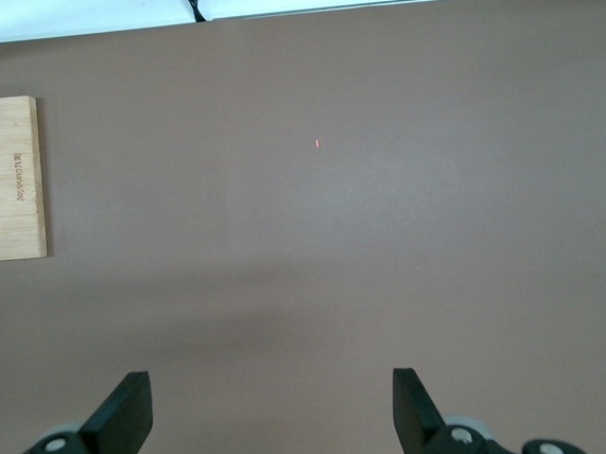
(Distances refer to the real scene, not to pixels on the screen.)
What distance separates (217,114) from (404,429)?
21.36 inches

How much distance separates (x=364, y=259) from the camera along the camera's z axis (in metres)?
0.595

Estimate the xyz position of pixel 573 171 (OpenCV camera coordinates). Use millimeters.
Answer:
(385, -79, 582)

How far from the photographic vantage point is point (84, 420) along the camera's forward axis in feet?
2.012

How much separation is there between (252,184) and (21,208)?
341 millimetres

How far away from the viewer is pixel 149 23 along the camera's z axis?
59.7 centimetres

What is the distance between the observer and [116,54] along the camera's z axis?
23.67 inches

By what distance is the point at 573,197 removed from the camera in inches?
22.92

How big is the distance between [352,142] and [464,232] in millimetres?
206

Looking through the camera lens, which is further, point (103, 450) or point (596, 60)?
point (596, 60)

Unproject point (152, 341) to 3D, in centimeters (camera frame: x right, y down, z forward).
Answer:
(-22.5, 17.0, 60.8)

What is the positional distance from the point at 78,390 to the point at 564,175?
782mm

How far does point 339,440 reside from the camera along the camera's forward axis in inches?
23.68

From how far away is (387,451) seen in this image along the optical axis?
59.9 centimetres

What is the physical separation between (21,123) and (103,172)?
5.37 inches

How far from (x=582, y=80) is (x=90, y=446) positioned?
0.704 metres

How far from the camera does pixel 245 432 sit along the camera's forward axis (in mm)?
606

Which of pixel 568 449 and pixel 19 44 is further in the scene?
pixel 19 44

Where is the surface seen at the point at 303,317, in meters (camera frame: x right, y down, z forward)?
(0.000, 0.133, 0.600)

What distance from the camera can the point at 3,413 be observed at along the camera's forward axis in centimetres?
61.8

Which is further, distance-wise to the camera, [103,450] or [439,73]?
[439,73]
